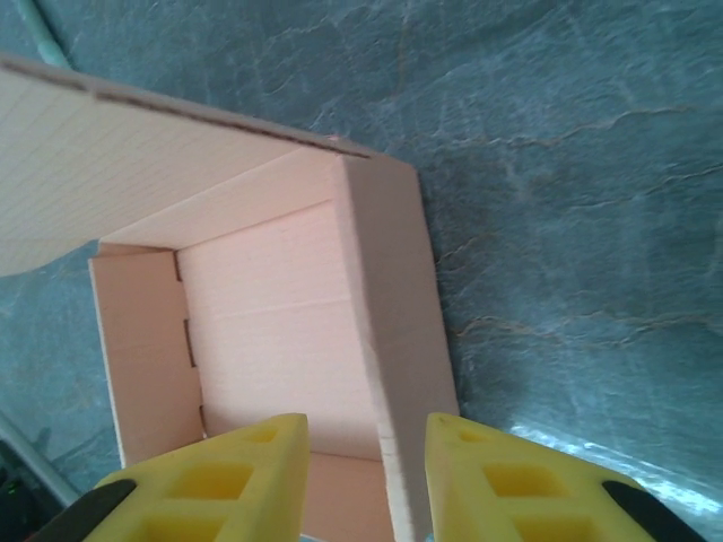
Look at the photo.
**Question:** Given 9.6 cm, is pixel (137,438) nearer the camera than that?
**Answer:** no

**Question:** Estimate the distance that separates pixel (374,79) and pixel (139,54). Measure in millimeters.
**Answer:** 158 mm

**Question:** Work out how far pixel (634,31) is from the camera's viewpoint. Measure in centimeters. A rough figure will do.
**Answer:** 11 cm

